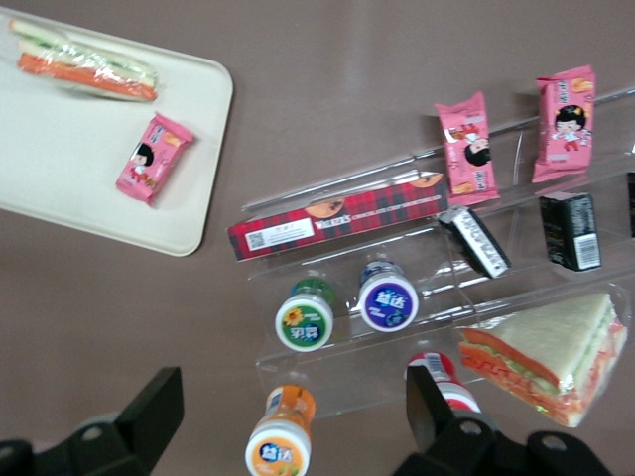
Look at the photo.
in-hand camera vertical offset from the gripper's centerline to the pink snack packet located at (568, 93): Up 17.6 cm.
the sandwich located at (552, 354) left/right of gripper: Right.
the pink snack packet located at (568, 93) left/right of gripper: Right.
approach-axis distance from fingertips to the pink snack packet located at (568, 93): 28.3 cm.
